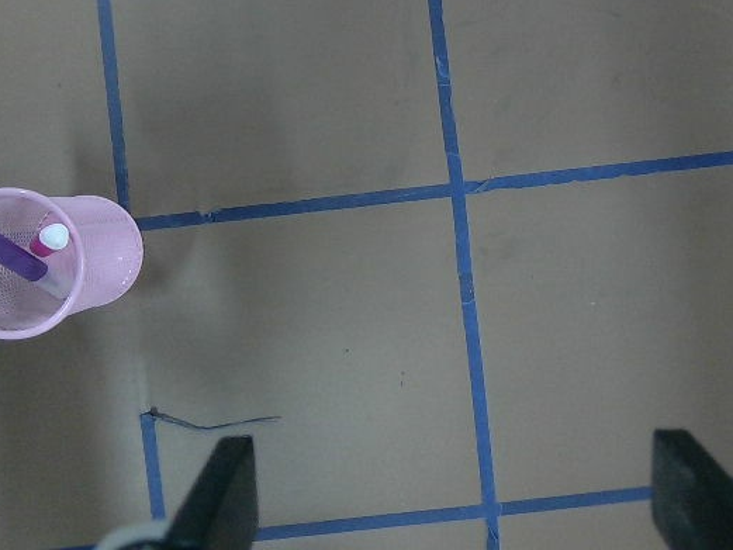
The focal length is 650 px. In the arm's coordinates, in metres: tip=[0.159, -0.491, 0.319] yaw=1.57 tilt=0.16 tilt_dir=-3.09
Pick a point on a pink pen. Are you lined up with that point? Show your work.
Pink pen: pixel (52, 239)
Spot straight below the gripper: (423, 313)
Error right in the image ≈ -0.211 m
Error up in the image ≈ 0.057 m
Image right, in the arm's axes = (cos(yaw), sin(yaw)) = (cos(1.57), sin(1.57)) = (0.001, 1.000)
Image up, in the arm's axes = (-sin(yaw), cos(yaw)) = (-1.000, 0.001)
Move = error right * image right + error up * image up = -0.211 * (0.001, 1.000) + 0.057 * (-1.000, 0.001) = (-0.057, -0.211) m
Goal = tip + move = (0.159, -0.491) + (-0.057, -0.211) = (0.102, -0.702) m
Distance to move = sqrt((-0.057)^2 + (-0.211)^2) = 0.219 m
Lined up (within 0.02 m)? 0.219 >= 0.02, so no
